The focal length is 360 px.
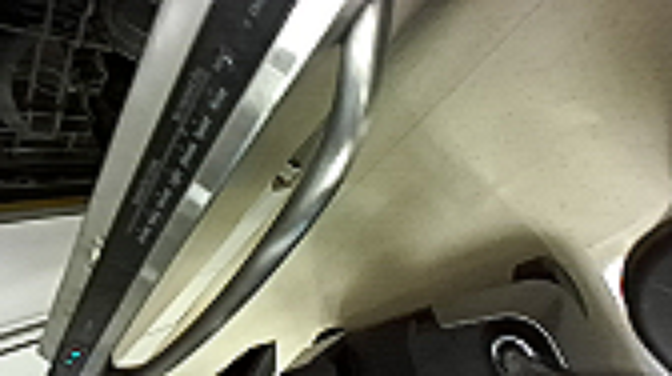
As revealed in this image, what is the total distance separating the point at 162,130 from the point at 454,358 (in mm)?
568

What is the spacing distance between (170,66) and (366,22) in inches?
4.07

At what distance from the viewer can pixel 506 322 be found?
533 millimetres

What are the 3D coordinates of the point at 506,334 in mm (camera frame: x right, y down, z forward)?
(251, 215, 530)

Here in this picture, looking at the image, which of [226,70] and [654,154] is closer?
[226,70]

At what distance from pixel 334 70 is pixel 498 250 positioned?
2.448ft

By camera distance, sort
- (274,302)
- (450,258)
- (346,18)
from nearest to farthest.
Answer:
1. (346,18)
2. (450,258)
3. (274,302)

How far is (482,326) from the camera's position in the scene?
0.557 metres

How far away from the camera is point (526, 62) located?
2.498 feet

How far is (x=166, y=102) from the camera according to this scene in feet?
0.649

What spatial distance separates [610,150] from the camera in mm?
681

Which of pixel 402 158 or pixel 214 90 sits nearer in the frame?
pixel 214 90

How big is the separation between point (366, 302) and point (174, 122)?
3.140ft

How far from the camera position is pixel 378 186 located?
1.009 m

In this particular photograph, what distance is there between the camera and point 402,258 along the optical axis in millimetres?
972

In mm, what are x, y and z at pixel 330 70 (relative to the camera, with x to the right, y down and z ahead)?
(-3, -65, 198)

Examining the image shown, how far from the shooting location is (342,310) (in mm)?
1131
